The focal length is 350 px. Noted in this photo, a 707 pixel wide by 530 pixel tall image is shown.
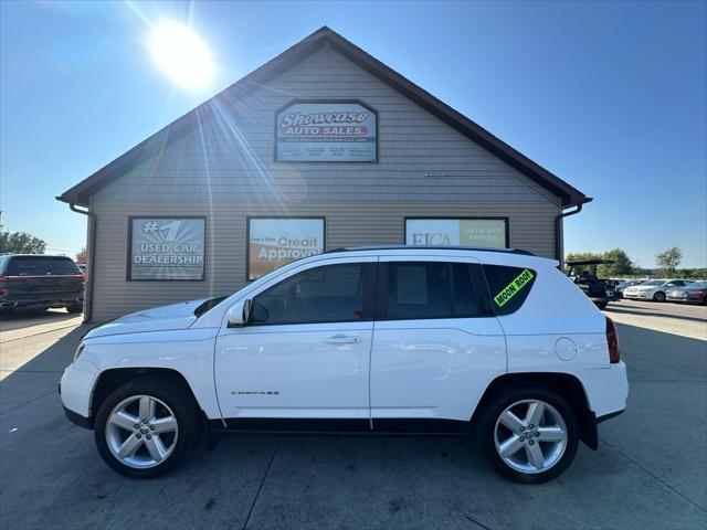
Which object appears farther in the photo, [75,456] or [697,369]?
[697,369]

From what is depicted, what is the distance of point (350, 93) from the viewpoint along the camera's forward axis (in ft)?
28.5

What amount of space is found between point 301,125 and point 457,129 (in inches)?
150

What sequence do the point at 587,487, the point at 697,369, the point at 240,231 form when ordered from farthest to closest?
the point at 240,231 → the point at 697,369 → the point at 587,487

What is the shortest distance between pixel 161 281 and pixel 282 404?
6948 millimetres

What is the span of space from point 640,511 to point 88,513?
12.1 ft

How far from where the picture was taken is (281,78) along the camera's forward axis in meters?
8.75

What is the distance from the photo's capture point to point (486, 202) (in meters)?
8.47

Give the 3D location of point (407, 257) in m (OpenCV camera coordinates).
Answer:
(0.44, -0.06, 2.91)

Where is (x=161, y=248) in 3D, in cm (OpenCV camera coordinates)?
(-453, -38, 835)

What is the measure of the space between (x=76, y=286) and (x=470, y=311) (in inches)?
480

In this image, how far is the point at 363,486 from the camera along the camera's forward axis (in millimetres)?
2611

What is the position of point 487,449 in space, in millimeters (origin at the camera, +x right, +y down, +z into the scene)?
(1009, 1391, 2656)

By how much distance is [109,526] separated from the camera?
222cm

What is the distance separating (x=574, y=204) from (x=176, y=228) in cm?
936

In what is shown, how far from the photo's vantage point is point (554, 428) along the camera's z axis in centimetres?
269

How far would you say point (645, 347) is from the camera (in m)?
7.45

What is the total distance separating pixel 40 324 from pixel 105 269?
2947 millimetres

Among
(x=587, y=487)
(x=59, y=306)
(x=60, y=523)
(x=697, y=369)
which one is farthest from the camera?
(x=59, y=306)

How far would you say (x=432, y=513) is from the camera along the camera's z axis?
234 centimetres

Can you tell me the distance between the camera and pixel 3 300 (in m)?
9.34

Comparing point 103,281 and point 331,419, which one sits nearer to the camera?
point 331,419

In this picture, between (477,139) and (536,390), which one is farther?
(477,139)
